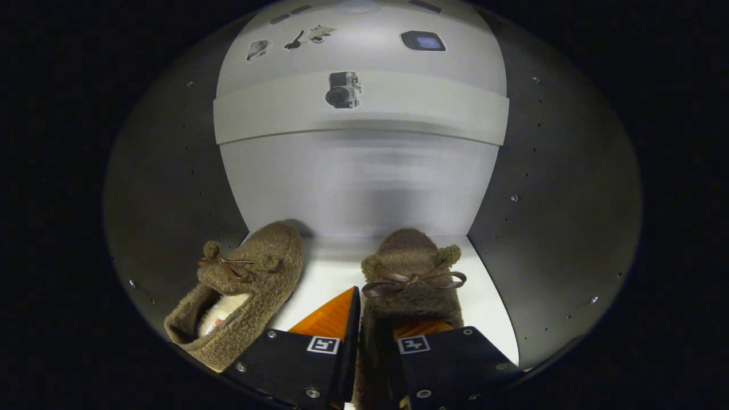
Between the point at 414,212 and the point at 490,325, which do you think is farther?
the point at 414,212

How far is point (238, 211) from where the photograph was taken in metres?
0.22

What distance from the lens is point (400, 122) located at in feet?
0.52

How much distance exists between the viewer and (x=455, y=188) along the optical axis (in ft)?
0.66

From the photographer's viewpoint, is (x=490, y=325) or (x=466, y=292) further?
(x=466, y=292)

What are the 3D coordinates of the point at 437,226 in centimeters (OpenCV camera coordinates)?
(9.1, 2.1, 23.8)

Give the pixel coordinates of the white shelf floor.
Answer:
(324, 273)

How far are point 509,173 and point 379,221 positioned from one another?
169mm

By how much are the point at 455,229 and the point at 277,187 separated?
0.24 meters

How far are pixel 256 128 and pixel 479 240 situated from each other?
0.31 meters

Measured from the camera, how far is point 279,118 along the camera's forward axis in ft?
0.49

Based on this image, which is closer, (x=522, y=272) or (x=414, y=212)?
(x=522, y=272)

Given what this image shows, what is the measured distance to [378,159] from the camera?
0.18 meters

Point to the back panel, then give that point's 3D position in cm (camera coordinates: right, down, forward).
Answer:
[359, 182], at (-1.1, -3.7, 19.7)

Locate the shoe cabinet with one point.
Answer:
(547,228)

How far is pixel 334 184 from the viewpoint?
19.8 centimetres

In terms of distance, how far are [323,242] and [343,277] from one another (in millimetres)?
68

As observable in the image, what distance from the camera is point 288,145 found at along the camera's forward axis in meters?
0.17

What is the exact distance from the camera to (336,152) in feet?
0.58

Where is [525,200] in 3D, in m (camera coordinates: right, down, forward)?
(0.151, -0.014, 0.133)
